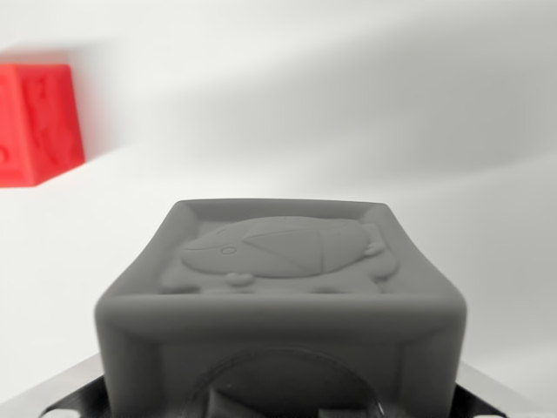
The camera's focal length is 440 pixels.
### Depth check: which is nearer the camera, point column 172, row 121 or point column 338, row 324?
Point column 338, row 324

### How far is point column 338, row 324 located from point column 525, row 288?
Approximately 9.8 inches

### distance camera point column 493, row 266
Approximately 10.6 inches

### Straight-line distance, point column 172, row 121 to point column 7, row 314?
Approximately 6.5 inches

### Where along the depth axis is point column 525, row 288, counting from the camera?
Approximately 10.7 inches

